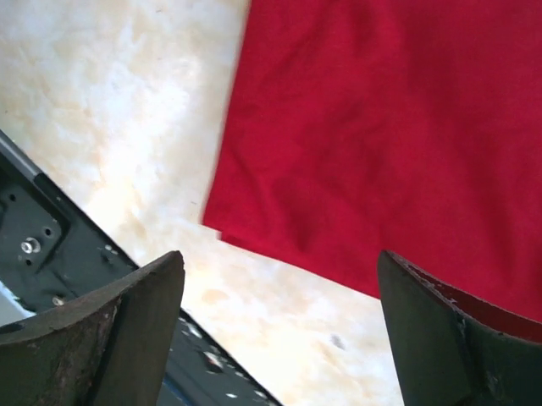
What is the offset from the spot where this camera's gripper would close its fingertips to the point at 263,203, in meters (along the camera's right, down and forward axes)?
(-0.008, -0.021, 0.101)

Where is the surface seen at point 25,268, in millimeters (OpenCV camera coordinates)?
(-211, 57, 323)

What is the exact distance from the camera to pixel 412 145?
0.693 ft

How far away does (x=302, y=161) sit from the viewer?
23.4 centimetres

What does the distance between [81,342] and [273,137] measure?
0.590 feet

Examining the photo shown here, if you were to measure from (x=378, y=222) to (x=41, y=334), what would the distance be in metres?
0.196

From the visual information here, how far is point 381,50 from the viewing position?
204 millimetres

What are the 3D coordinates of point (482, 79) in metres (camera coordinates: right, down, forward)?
(0.115, -0.067, 0.192)

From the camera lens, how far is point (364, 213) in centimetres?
23.0

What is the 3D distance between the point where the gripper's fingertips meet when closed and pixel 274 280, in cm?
12.2

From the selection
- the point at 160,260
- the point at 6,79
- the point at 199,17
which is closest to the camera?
the point at 160,260

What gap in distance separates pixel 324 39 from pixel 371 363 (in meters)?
0.221

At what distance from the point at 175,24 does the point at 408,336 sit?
0.742 feet

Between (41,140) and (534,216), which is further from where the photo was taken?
(41,140)

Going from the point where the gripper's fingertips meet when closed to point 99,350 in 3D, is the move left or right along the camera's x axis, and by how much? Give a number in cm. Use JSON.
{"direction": "left", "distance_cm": 4.2}

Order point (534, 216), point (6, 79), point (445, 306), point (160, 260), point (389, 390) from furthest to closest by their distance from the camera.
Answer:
point (6, 79) > point (389, 390) > point (534, 216) > point (160, 260) > point (445, 306)

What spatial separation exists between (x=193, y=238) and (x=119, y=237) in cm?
6.6

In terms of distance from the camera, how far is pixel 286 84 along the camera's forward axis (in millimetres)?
224

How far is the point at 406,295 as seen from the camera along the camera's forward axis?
0.111 m

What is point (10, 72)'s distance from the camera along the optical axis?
286 millimetres

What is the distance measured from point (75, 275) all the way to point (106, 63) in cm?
17.6

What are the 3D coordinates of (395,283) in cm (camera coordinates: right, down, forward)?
(4.3, 2.8, 12.3)

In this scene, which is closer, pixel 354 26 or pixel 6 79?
pixel 354 26

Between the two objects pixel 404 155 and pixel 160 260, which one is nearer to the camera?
pixel 160 260

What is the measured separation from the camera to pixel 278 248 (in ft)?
0.836

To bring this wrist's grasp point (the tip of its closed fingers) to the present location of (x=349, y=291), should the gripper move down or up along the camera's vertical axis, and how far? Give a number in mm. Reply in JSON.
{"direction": "down", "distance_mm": 40}

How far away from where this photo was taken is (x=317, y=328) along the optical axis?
0.873 ft
